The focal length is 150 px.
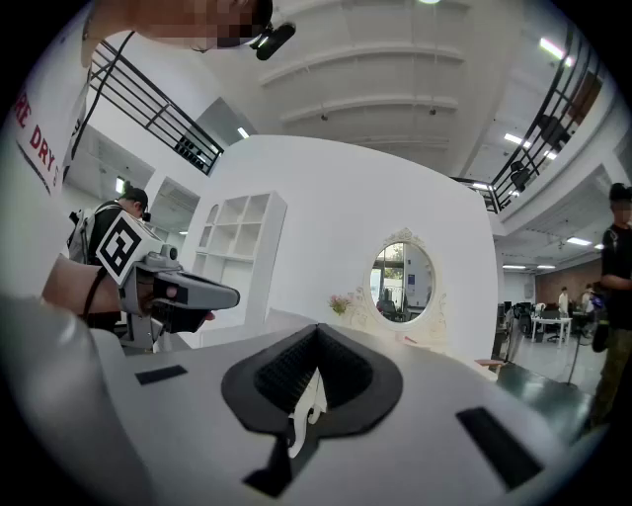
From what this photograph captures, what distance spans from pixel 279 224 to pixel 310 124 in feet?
13.228

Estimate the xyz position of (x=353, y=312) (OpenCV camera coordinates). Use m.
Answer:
(0.251, 0.435, 1.002)

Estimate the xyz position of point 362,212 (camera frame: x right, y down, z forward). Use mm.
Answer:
(375, -318, 1190)

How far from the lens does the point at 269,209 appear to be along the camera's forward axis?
4.104 feet

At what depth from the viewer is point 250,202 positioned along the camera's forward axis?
4.478 feet

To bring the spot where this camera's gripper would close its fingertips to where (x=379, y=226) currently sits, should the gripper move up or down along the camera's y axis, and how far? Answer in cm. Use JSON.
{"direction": "up", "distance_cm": 24.5}

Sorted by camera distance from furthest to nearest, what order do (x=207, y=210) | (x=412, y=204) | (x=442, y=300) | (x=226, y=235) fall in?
(x=207, y=210)
(x=226, y=235)
(x=412, y=204)
(x=442, y=300)

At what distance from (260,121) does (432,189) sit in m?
4.484

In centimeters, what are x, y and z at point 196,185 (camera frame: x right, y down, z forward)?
(-235.5, -128.2, 229.3)

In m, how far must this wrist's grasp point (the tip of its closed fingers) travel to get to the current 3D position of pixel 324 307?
1.051

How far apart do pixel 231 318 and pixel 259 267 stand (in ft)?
1.886

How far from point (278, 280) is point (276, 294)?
0.125 m

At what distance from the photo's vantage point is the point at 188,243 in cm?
203.6

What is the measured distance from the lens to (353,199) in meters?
1.258

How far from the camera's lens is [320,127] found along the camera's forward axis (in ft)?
11.868

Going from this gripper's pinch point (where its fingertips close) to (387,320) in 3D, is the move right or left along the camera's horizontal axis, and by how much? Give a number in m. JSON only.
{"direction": "right", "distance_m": 0.481}

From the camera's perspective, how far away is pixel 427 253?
93.5 centimetres

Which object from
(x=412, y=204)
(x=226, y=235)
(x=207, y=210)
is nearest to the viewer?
(x=412, y=204)

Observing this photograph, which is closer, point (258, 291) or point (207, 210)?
point (258, 291)

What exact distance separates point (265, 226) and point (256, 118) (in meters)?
3.982

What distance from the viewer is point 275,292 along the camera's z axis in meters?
1.278

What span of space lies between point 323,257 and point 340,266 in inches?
6.21

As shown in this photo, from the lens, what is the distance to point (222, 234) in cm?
148.4

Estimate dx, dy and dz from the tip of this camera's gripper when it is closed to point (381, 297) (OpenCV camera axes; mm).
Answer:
(464, 279, 888)

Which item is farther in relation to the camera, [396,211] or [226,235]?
[226,235]

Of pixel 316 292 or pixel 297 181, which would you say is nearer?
pixel 316 292

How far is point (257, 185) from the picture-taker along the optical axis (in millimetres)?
1785
